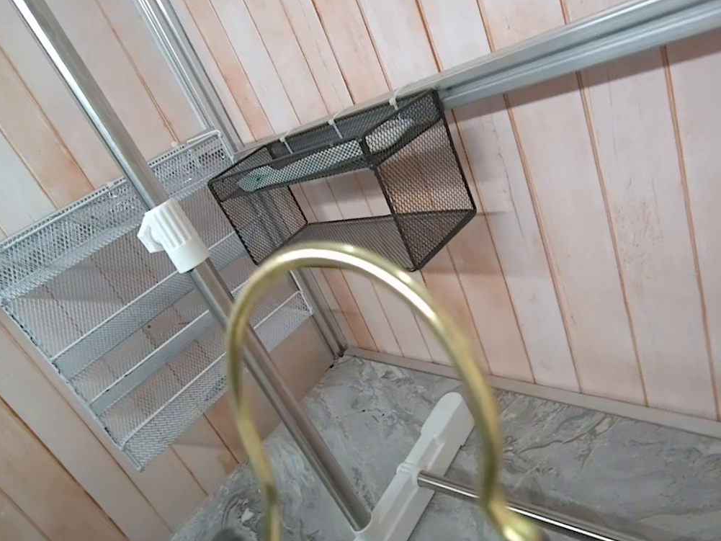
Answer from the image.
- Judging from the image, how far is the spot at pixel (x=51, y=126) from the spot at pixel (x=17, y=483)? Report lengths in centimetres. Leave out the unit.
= 44.9
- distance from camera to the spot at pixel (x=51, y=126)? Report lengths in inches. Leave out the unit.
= 26.9
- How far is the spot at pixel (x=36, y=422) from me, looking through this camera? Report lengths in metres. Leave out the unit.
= 0.671
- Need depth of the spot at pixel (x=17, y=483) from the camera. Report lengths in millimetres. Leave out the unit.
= 660
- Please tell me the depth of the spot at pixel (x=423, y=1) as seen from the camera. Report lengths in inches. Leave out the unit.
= 19.0
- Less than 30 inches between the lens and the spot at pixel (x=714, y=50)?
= Yes
